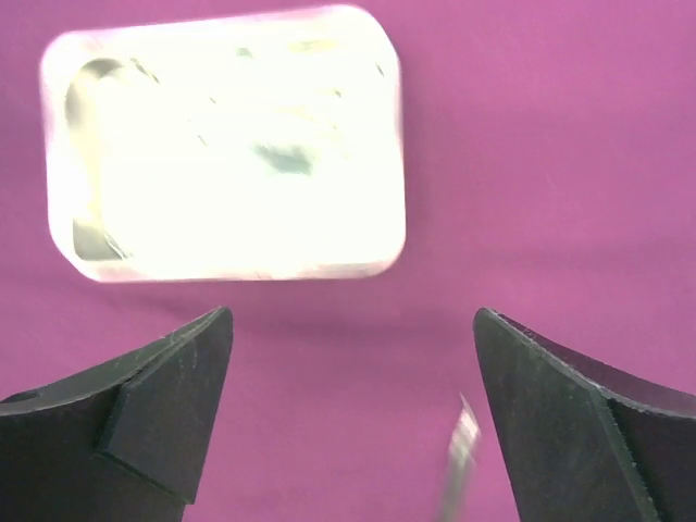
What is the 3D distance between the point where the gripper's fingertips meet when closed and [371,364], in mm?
179

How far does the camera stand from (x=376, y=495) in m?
0.324

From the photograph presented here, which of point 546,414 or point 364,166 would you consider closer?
point 546,414

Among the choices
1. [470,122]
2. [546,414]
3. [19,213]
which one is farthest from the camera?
[19,213]

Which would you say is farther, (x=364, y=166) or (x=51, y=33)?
(x=51, y=33)

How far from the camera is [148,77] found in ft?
1.088

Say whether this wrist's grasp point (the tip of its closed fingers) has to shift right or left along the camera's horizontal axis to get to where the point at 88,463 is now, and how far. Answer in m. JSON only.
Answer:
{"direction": "left", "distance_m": 0.043}

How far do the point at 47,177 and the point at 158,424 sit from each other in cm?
34.7

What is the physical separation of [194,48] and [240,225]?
142 mm

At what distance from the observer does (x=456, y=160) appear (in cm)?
30.4

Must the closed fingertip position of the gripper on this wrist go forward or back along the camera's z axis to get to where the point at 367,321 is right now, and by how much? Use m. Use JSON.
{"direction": "forward", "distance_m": 0.169}

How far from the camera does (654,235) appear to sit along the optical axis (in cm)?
28.9

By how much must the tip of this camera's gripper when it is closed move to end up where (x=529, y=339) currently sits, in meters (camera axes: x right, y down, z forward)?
(0.046, 0.001, -0.040)

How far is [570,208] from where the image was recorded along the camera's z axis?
0.295 m

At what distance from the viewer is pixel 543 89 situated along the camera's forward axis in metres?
0.294

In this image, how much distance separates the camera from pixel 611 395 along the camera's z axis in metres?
0.074

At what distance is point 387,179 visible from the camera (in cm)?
31.0

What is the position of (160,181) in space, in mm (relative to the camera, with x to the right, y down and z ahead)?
(-154, -68, 334)

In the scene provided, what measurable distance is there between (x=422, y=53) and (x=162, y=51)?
200mm

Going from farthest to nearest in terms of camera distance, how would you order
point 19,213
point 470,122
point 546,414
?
1. point 19,213
2. point 470,122
3. point 546,414

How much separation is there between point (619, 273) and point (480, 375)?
0.392 ft

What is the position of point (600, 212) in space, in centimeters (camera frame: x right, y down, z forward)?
(16.9, -3.8, 29.3)

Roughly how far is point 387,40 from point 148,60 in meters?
0.186

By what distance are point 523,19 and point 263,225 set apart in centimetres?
23.5

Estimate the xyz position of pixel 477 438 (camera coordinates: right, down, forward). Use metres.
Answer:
(0.089, 0.125, 0.312)

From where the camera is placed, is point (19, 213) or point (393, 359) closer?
point (393, 359)

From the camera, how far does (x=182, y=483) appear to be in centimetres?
10.6
